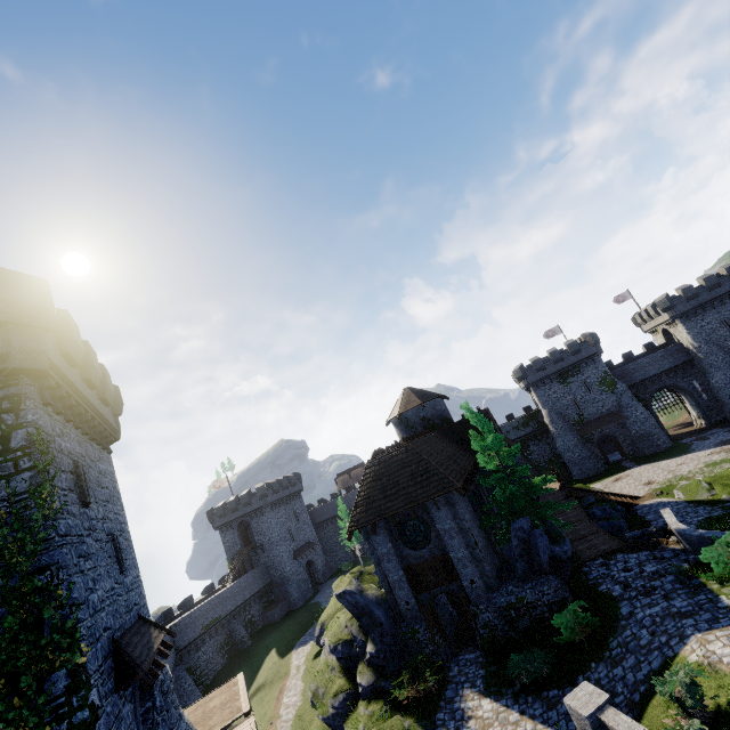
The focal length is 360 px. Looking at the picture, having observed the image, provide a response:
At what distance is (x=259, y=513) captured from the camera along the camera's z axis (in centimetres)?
5441

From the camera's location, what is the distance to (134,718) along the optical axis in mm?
11141

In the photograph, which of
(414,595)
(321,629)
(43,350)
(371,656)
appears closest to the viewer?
(43,350)

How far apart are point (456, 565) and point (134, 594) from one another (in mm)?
14942

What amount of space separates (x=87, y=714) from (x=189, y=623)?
38.8 meters

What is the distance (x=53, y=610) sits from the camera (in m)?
9.13

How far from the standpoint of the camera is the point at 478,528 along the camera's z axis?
20.7 metres

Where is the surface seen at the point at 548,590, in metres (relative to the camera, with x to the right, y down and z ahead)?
(8.65, 10.65, 17.25)

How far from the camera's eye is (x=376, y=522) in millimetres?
20734

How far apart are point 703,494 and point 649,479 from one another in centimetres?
1483

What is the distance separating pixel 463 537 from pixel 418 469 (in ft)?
13.6

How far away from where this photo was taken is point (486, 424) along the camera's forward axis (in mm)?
21938

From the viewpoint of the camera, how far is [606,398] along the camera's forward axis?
4959cm

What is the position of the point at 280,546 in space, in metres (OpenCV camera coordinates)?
(-12.29, 26.31, 52.78)

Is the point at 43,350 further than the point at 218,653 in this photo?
No

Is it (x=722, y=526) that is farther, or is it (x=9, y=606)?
(x=722, y=526)

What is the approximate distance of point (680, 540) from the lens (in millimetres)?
16547

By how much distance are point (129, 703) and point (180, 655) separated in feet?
115

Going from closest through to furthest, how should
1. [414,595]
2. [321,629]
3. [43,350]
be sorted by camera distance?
[43,350]
[414,595]
[321,629]

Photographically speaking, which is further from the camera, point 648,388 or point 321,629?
point 648,388

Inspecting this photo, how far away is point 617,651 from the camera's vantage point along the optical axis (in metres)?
13.3

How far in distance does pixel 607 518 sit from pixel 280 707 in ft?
87.6

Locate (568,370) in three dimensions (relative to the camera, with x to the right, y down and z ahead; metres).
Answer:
(28.74, 0.72, 51.53)
